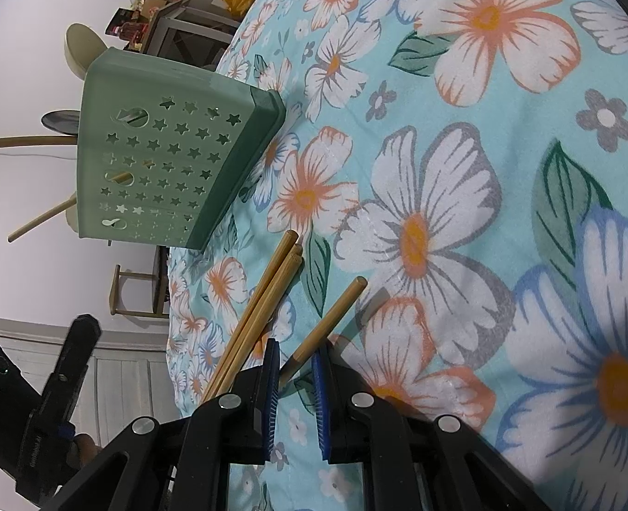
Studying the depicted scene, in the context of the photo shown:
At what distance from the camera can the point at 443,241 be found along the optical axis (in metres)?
0.08

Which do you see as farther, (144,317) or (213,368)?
(144,317)

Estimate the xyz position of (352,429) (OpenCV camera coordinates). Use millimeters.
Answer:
(12, 49, 70)

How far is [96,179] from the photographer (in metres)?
0.17

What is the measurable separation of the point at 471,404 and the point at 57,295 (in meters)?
2.13

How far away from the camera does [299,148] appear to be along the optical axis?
0.15 meters

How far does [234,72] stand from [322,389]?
313 mm

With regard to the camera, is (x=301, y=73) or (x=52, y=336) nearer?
(x=301, y=73)

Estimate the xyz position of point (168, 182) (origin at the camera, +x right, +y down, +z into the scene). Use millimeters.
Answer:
(-119, -63, 208)

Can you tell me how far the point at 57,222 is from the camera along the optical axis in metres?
1.52

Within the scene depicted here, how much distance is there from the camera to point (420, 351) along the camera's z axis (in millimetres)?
80

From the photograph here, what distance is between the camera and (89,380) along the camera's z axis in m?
1.31

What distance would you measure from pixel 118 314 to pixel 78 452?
177.7 centimetres

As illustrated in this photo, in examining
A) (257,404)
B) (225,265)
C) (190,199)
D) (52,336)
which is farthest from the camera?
(52,336)

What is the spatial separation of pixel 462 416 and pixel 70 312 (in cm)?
204.7

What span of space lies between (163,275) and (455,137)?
163.1 centimetres

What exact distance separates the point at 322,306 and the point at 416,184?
6.3 cm

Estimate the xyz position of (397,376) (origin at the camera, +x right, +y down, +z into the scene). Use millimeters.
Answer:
(28, 39, 85)

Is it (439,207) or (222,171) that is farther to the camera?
(222,171)

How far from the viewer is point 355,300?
0.320 feet

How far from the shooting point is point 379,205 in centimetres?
10.0

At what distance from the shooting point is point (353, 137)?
115mm

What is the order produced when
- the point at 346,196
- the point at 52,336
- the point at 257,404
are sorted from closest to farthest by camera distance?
the point at 257,404 < the point at 346,196 < the point at 52,336
